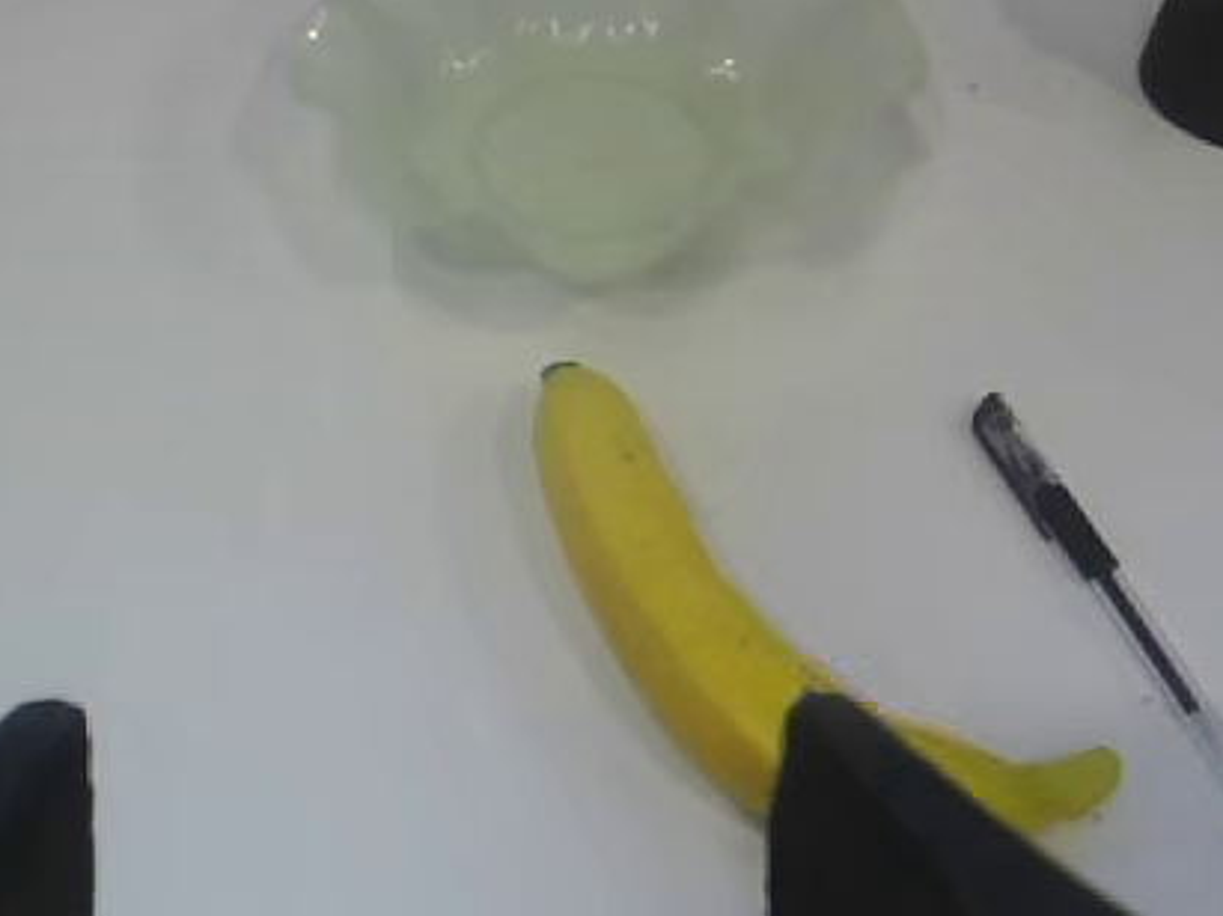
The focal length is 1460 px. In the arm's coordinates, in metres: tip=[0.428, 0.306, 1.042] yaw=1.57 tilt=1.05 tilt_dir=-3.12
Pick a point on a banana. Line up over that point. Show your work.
Banana: at (671, 584)
Spot straight below the gripper: below the image
Offset right in the image ~ 0.061 m
Offset up in the image ~ 0.165 m
Image right, in the arm's axes = (cos(yaw), sin(yaw)) = (cos(1.57), sin(1.57)) = (0.001, 1.000)
Image up, in the arm's axes = (-sin(yaw), cos(yaw)) = (-1.000, 0.001)
Move = offset right * image right + offset up * image up = 0.061 * (0.001, 1.000) + 0.165 * (-1.000, 0.001) = (-0.165, 0.061) m
Target = tip + move = (0.428, 0.306) + (-0.165, 0.061) = (0.263, 0.367) m
Distance to move = sqrt((-0.165)**2 + 0.061**2) = 0.176 m
Lined up to begin with (within 0.02 m)? 0.176 >= 0.02, so no
